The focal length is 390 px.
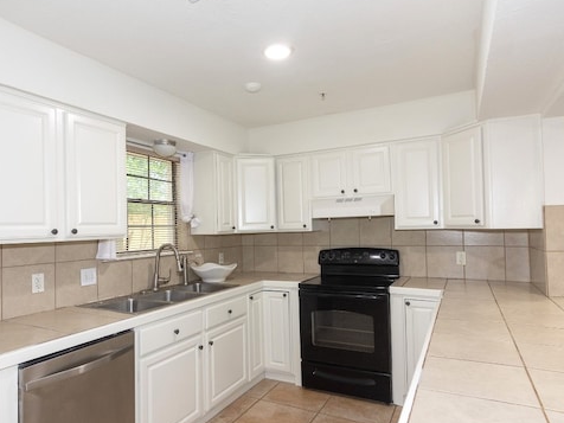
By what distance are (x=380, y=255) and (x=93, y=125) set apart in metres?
2.46

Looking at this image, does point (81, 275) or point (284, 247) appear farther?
point (284, 247)

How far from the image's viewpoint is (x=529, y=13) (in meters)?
1.32

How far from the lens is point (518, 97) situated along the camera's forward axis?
222 centimetres

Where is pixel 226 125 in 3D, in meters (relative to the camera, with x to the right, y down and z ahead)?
(-0.50, -0.77, 3.45)

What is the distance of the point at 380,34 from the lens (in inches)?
79.6

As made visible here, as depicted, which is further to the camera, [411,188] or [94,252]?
[411,188]

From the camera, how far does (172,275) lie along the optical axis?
10.2 ft

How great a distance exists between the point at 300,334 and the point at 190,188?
154 cm

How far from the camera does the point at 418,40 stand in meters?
2.10

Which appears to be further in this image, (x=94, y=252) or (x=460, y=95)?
(x=460, y=95)

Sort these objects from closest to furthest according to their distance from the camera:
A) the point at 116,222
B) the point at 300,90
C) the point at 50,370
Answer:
the point at 50,370 → the point at 116,222 → the point at 300,90

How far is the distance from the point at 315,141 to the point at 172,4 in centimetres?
199

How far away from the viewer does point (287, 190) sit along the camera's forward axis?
11.8 ft

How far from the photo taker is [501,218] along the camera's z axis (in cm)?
262

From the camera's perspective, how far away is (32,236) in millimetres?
1795

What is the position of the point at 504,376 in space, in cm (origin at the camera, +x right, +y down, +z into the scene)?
(66, 49, 118)

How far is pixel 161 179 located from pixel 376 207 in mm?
1797

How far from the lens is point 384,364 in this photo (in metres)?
2.83

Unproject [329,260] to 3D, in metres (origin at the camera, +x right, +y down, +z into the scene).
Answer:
(0.43, 0.45, 3.56)

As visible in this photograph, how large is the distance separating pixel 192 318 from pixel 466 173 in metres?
2.11

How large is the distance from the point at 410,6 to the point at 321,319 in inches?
86.8

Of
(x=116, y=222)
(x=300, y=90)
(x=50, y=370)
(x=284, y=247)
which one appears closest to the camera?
(x=50, y=370)
